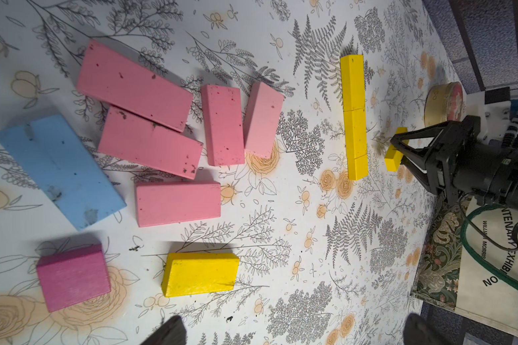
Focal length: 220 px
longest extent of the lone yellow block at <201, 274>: 0.061 metres
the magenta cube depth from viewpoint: 0.139 metres
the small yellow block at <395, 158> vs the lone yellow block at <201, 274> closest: the lone yellow block
